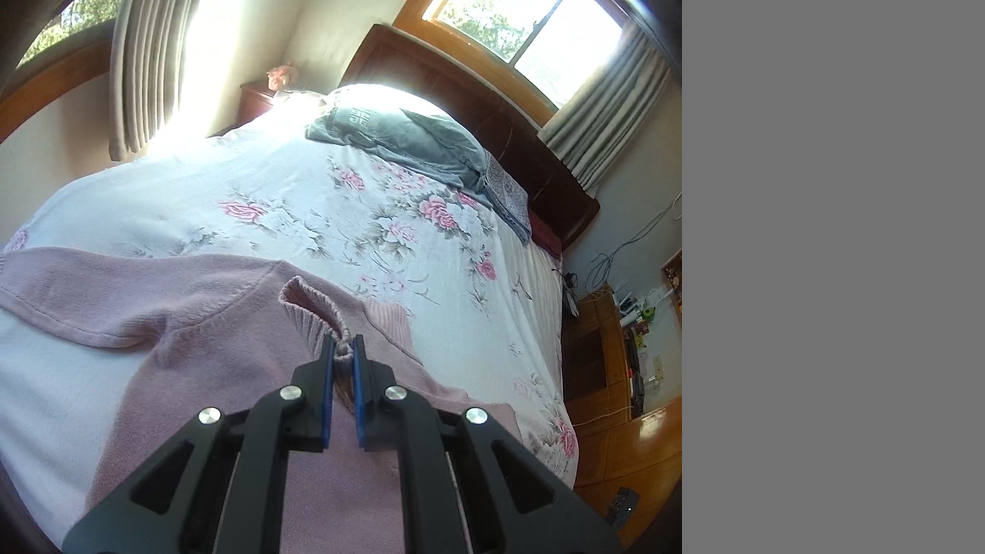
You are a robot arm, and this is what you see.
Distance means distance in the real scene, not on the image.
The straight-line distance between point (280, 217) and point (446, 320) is 43.5 cm.
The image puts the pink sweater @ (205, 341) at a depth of 23.3 cm.
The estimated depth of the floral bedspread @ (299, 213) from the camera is 57.2 cm.
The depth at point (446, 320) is 57.0 cm.
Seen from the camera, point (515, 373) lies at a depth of 51.3 cm.
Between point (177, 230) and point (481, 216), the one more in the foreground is point (177, 230).
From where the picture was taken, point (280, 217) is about 51.7 cm away.
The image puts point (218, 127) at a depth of 133.0 cm.
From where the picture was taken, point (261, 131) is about 73.0 cm away.
